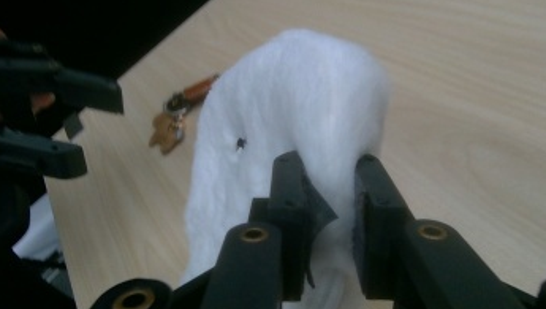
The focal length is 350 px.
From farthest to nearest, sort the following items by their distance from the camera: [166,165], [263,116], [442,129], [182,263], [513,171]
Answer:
[166,165] > [182,263] > [442,129] > [513,171] > [263,116]

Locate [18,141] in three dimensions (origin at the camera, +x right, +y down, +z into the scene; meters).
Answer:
(-0.135, -0.007, 0.189)

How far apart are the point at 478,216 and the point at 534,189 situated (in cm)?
3.0

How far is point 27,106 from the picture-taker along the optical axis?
0.799ft

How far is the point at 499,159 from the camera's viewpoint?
18.3 cm

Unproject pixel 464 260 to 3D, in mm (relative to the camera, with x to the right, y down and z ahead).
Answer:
(34, 19, 59)

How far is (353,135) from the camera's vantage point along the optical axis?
9.5cm

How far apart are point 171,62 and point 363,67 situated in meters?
0.348

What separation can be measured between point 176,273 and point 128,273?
4.6 cm

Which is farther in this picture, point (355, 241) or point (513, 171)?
point (513, 171)

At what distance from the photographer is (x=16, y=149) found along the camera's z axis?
18.9 centimetres

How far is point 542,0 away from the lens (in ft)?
0.739

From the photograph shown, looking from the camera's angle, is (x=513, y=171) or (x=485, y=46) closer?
(x=513, y=171)

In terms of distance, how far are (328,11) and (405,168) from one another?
19.1cm

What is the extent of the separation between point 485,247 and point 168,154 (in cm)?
25.5

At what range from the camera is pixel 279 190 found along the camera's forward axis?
0.082 metres

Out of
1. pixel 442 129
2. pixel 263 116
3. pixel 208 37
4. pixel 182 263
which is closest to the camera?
pixel 263 116

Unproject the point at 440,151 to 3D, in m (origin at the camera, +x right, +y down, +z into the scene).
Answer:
(0.101, -0.002, 0.201)

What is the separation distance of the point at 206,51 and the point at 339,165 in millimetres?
331

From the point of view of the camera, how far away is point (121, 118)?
390 millimetres

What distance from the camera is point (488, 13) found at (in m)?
0.240

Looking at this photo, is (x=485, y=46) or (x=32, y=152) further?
(x=485, y=46)

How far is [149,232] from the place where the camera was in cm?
27.4
